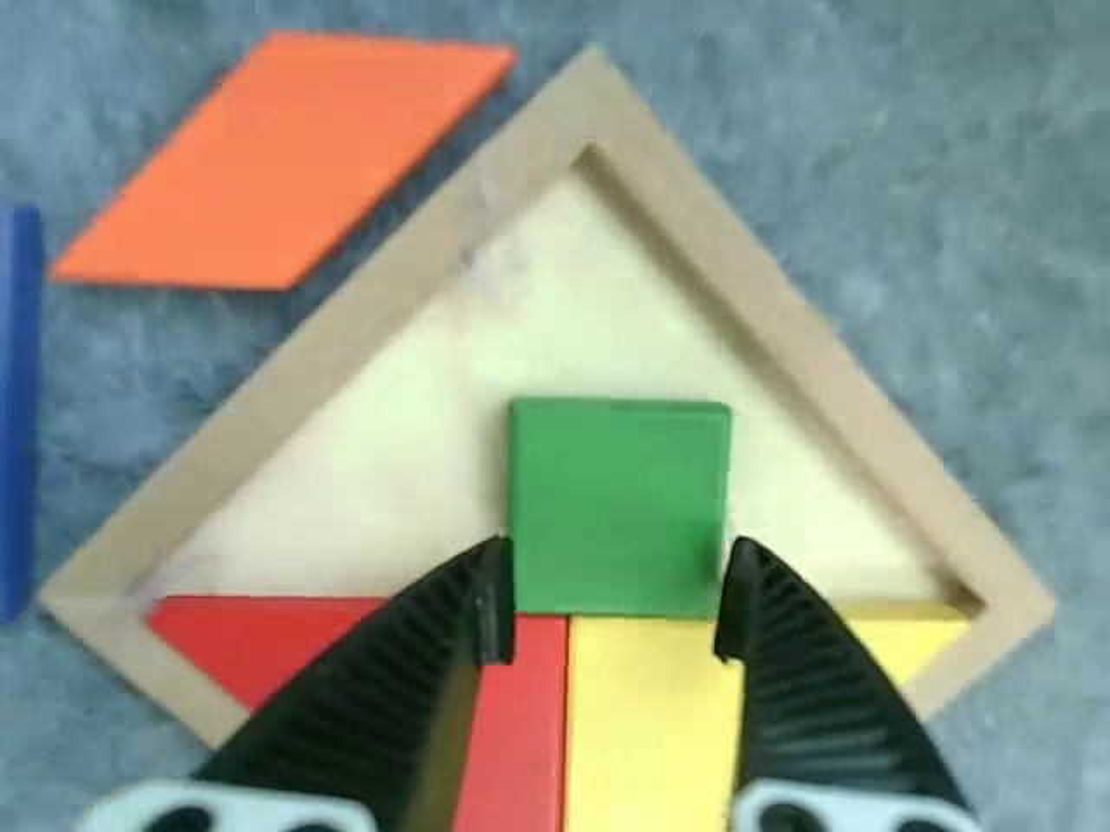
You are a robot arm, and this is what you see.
Operator: Find the depth of the red triangle. (Unit: centimeters)
Robot: about 12.7 centimetres
Operator: What's the distance to the square wooden tray from the camera position, in centimeters?
Robot: about 12.4 centimetres
Operator: narrower than 7 centimetres, the green square?
Robot: yep
Operator: How far off is the green square from whoever took this picture, in centimeters?
Robot: about 12.6 centimetres
